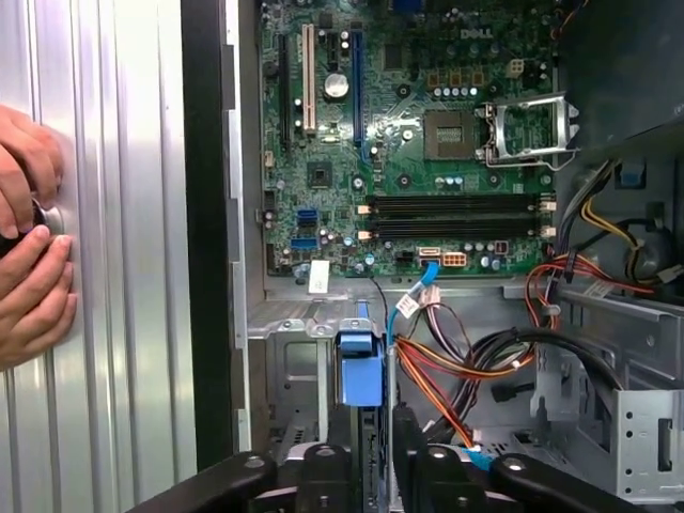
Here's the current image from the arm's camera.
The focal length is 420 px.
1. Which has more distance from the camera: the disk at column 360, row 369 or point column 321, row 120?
point column 321, row 120
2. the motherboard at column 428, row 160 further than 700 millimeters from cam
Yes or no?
No
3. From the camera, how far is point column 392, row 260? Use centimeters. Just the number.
35.9
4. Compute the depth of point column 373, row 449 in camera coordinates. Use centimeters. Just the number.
23.1
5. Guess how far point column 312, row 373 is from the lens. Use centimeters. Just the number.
38.2
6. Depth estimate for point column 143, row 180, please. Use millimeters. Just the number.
381
